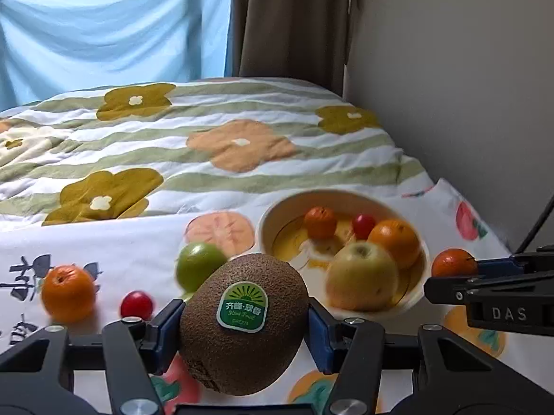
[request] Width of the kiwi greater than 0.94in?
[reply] yep
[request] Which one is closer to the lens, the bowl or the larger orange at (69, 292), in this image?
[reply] larger orange
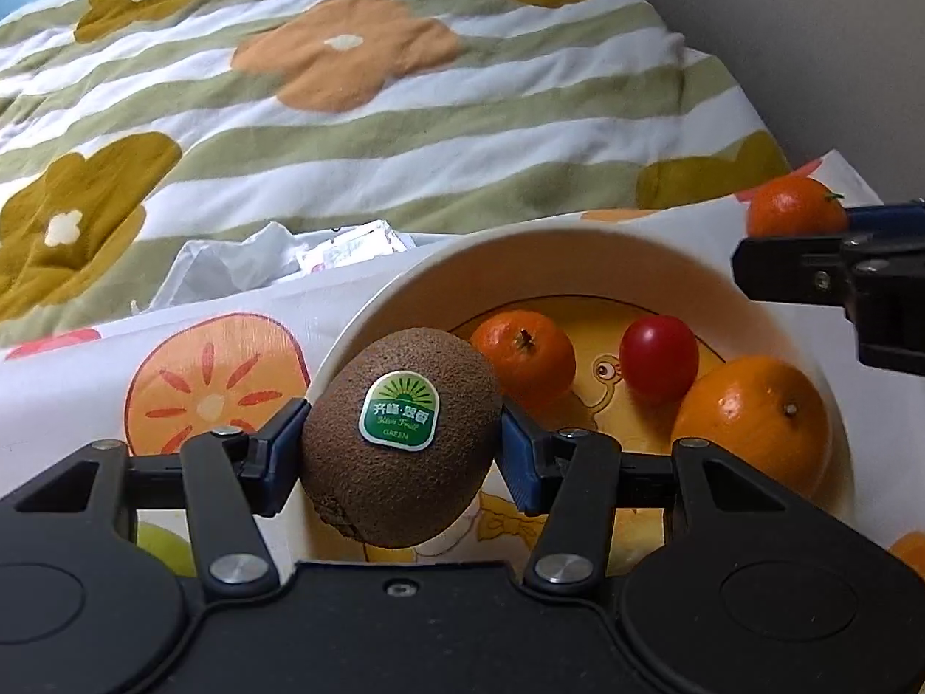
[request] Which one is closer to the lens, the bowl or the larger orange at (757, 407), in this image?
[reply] larger orange
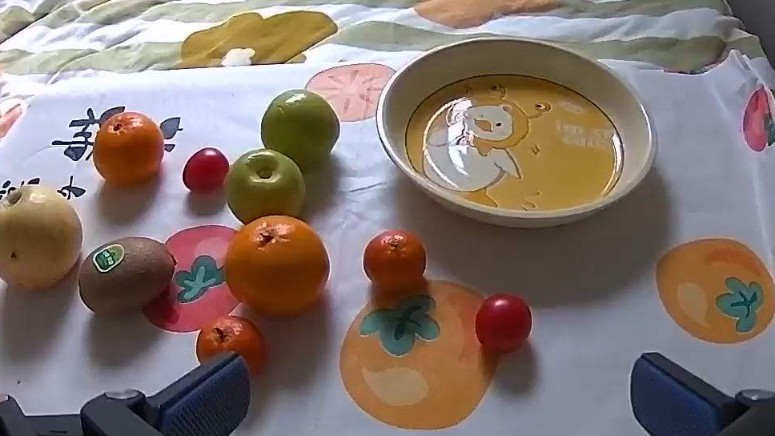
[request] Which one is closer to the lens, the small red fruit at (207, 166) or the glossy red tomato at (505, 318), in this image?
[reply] glossy red tomato
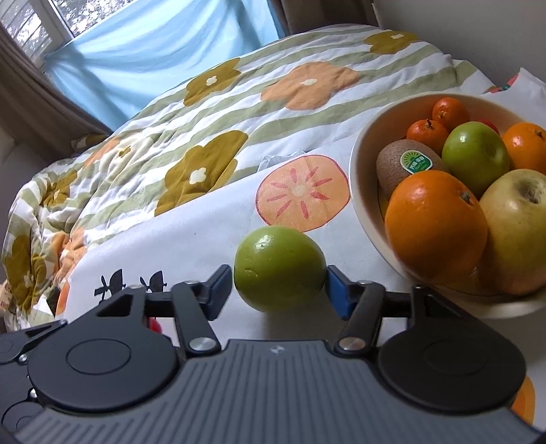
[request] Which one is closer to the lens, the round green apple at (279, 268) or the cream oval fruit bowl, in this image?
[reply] round green apple
